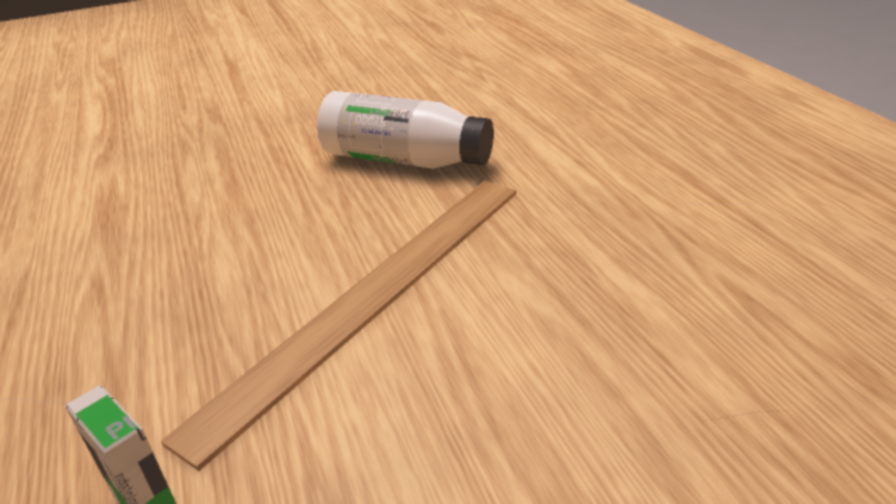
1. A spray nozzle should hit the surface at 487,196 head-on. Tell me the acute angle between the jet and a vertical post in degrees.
0
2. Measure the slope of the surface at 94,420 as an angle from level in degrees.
0
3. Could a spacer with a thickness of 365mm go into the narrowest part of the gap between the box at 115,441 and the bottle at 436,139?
nope
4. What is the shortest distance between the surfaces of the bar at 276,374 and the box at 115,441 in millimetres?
14
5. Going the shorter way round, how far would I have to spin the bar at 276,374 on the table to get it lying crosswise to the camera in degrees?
55
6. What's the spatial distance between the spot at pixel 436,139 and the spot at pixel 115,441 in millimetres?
272
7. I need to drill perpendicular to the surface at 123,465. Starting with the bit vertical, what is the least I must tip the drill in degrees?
90
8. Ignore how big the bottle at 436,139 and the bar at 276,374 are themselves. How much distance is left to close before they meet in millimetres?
11
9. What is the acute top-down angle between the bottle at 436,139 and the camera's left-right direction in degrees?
22
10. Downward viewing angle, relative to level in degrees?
35
